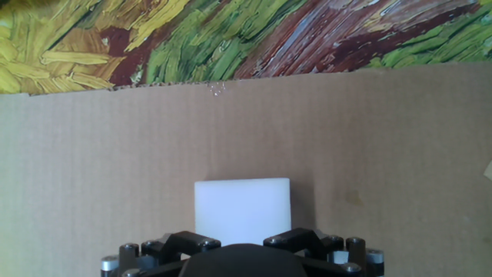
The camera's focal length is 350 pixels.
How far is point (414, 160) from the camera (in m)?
0.281
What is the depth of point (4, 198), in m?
0.278
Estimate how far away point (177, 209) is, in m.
0.277
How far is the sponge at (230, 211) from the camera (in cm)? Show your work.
Real span ≈ 6.7 cm
Opposite edges: (194, 213), (289, 210)
Span in the image = sqrt((289 - 194)^2 + (213 - 210)^2) = 95 px
Depth = focal length * real span / span in the image = 350 * 6.7 / 95 = 24.7 cm
